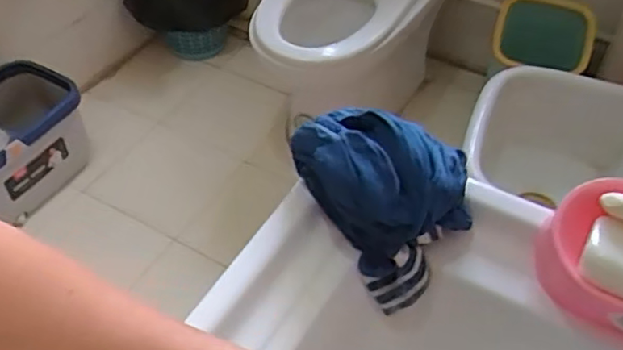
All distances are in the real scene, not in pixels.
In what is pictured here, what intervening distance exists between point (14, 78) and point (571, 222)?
4.878 ft

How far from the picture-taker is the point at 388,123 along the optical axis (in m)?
0.53

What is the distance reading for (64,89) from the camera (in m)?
1.56

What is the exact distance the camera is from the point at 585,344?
1.676 feet

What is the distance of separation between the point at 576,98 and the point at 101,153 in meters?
1.27

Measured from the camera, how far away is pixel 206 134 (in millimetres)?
1813

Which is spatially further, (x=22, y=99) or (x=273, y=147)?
(x=273, y=147)

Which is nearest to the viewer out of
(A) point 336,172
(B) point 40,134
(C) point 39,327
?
(C) point 39,327

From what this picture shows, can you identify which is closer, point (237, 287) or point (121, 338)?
point (121, 338)

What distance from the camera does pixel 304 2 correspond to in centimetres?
161.2

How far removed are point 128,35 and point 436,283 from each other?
166.0 centimetres

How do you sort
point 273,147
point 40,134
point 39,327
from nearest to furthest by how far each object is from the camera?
point 39,327 → point 40,134 → point 273,147

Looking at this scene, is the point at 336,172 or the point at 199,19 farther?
the point at 199,19

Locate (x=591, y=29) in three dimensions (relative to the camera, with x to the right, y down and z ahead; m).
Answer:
(0.719, -0.373, 1.590)

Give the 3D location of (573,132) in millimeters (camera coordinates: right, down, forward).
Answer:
(579, -94, 1371)

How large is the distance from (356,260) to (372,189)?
0.08 metres

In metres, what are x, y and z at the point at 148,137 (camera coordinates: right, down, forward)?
(-0.475, -0.110, 1.813)

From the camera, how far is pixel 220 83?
1.90 metres

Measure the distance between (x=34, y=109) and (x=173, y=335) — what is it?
1351 mm

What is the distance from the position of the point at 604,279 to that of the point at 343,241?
21.5 cm

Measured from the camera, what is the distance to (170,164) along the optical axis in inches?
70.78

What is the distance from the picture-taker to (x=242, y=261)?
0.53 m

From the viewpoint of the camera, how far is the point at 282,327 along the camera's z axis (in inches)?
20.24
